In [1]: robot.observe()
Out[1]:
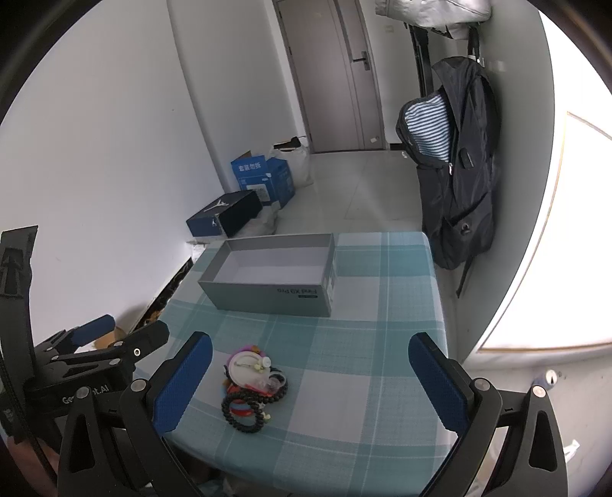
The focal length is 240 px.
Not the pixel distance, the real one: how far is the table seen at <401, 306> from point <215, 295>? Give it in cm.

25.7 cm.

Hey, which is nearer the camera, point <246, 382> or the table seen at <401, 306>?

Point <246, 382>.

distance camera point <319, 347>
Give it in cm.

27.0 cm.

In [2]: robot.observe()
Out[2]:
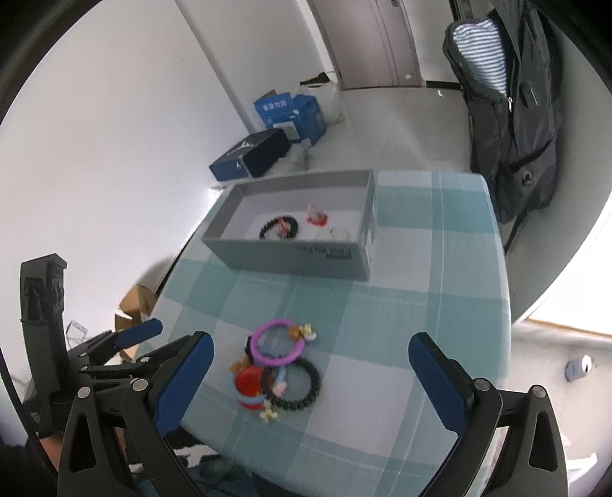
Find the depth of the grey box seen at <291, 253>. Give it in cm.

21.9 cm.

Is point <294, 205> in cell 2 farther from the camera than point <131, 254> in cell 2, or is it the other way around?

Point <131, 254> in cell 2.

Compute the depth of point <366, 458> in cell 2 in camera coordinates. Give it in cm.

13.7 cm.

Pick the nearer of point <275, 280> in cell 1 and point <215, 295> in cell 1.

Point <215, 295> in cell 1.

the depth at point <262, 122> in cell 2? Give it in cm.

128.7 cm.

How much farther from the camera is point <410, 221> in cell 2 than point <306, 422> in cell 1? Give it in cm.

4.5 cm.

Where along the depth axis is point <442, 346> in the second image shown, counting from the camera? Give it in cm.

16.8 cm.

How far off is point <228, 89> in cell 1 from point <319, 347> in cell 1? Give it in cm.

175.8 cm.

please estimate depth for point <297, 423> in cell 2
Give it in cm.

17.1 cm.

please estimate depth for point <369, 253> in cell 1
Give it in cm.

37.2 cm.

